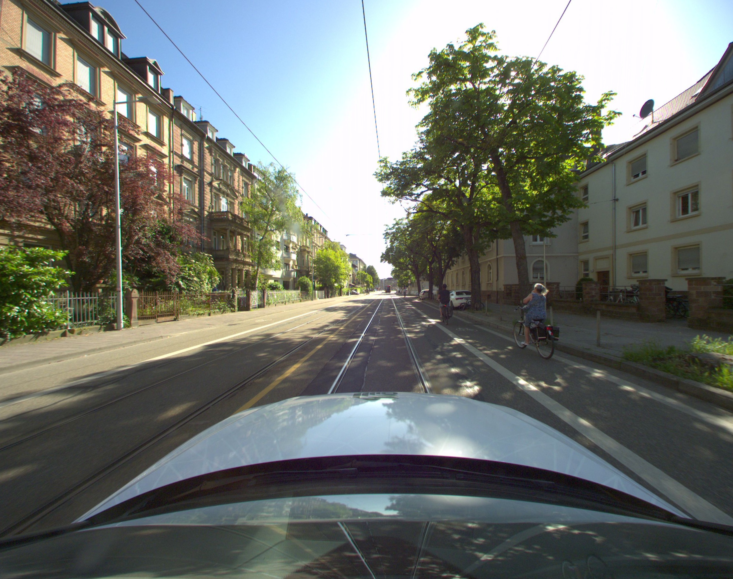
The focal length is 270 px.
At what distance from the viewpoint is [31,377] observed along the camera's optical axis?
5347 mm

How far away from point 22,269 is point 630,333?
17.4 metres

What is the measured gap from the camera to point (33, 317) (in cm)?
802

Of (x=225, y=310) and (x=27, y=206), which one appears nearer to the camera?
(x=27, y=206)

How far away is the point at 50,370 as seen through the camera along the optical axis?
583cm

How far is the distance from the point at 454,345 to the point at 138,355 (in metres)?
8.22

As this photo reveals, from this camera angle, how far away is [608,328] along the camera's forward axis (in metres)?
8.95

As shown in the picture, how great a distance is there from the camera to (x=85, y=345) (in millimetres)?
7987

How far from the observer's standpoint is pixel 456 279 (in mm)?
38597

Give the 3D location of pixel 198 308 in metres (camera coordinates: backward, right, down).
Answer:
(-15.73, -9.96, 1.19)

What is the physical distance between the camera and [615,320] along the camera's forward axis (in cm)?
1096

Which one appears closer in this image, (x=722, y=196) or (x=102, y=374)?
(x=102, y=374)

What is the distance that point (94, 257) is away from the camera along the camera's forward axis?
10.8 metres

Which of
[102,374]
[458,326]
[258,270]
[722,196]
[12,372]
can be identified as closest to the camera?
[102,374]

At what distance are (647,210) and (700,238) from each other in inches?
137

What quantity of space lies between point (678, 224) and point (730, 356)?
1526 cm

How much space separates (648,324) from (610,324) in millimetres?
1174

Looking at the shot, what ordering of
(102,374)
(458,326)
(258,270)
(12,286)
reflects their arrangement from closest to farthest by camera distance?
1. (102,374)
2. (12,286)
3. (458,326)
4. (258,270)

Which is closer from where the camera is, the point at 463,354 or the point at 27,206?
the point at 463,354

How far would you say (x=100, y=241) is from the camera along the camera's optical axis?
1078 cm

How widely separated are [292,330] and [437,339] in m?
5.66

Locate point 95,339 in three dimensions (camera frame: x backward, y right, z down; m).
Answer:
(-8.95, -9.02, 1.67)

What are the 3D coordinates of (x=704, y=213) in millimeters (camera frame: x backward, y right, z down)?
(-13478, 16377, -3621)
